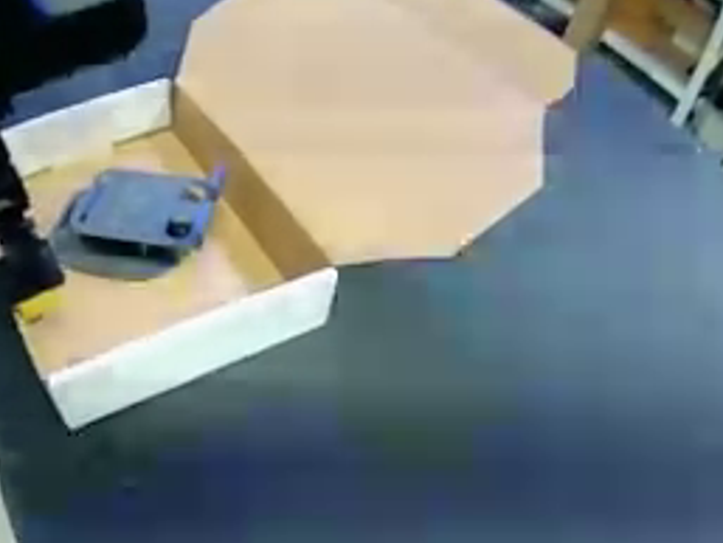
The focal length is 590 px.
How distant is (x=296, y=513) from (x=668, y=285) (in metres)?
0.326

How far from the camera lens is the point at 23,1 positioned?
0.165m

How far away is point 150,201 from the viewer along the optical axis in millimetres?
320

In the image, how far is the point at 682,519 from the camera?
28.4cm

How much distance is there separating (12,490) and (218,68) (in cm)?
28.3

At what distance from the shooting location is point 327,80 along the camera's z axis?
340 millimetres

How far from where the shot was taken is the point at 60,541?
8.21 inches

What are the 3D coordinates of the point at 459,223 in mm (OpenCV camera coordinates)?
(47, -23, 275)

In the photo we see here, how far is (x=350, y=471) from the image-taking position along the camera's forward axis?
26.1 centimetres

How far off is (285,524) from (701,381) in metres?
0.298

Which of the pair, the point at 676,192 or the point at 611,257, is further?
the point at 676,192

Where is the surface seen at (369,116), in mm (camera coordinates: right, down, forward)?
(8, -86, 323)

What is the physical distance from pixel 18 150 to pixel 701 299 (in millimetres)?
499

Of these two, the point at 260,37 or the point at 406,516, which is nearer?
the point at 406,516

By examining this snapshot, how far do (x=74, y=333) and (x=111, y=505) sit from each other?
0.095 meters

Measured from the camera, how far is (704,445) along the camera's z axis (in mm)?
320

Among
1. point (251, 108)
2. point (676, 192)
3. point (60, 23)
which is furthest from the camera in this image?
point (676, 192)

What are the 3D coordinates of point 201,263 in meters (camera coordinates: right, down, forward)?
(-0.088, -0.005, 0.320)

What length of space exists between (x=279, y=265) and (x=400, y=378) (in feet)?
0.294

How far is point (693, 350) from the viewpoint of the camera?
37.0 centimetres

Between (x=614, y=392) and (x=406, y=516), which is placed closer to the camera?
(x=406, y=516)

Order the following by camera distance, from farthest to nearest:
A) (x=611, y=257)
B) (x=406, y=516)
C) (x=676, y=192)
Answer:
(x=676, y=192) → (x=611, y=257) → (x=406, y=516)

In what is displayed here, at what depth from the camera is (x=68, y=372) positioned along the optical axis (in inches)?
8.60
